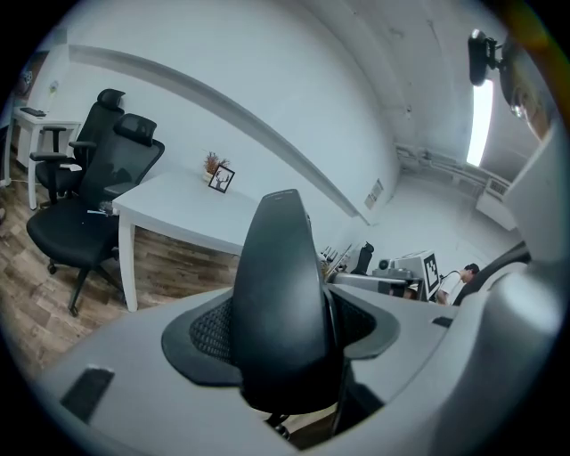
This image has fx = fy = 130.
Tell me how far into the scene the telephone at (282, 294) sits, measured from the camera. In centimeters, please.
7.6 centimeters
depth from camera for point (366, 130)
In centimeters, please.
143.3 centimeters
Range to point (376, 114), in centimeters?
135.2 centimeters
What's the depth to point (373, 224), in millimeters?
2678 millimeters
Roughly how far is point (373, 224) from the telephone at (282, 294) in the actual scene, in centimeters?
327.7 centimeters
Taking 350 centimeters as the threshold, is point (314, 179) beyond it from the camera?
no
